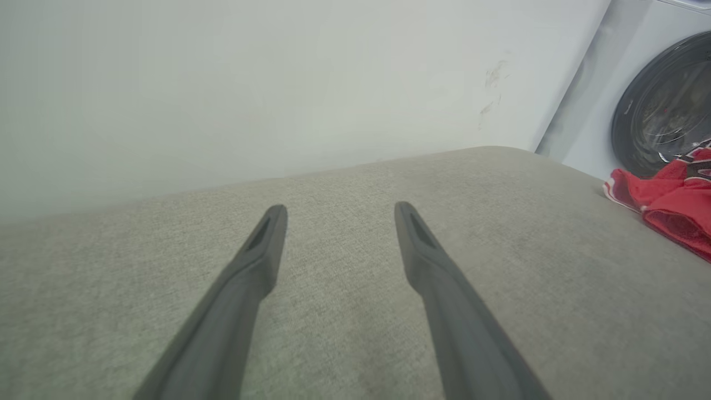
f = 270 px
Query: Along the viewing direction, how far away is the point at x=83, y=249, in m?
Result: 0.165 m
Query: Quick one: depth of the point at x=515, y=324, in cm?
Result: 15.3 cm
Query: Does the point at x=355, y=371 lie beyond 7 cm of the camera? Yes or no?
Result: yes
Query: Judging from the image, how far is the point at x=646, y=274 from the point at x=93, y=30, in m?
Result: 0.543 m
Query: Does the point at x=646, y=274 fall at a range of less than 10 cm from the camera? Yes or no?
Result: no
